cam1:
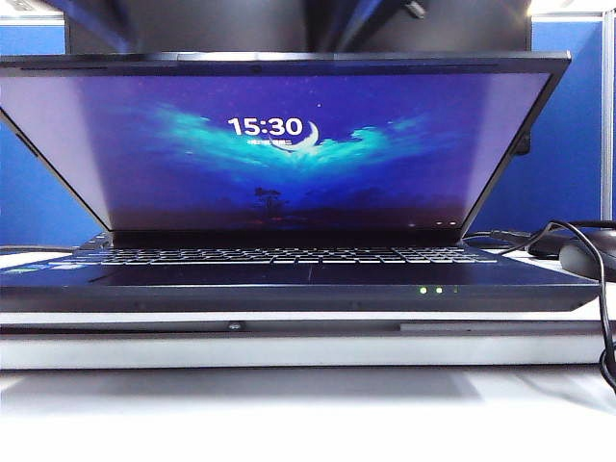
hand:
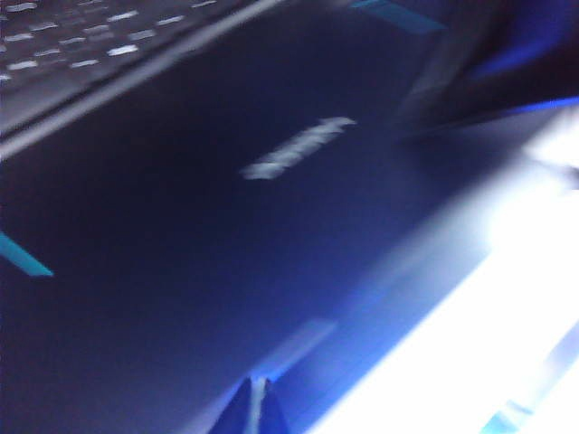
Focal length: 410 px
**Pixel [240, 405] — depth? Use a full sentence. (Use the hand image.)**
The camera's distance to pixel [240, 405] comes out to 0.085 m.

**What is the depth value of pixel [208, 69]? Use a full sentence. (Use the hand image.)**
The camera is separated from pixel [208, 69] by 0.290 m.

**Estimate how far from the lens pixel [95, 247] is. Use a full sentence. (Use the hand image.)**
Measured from the camera, pixel [95, 247] is 0.229 m away.

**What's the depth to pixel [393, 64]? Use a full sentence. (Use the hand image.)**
From the look of it, pixel [393, 64] is 0.301 m from the camera.

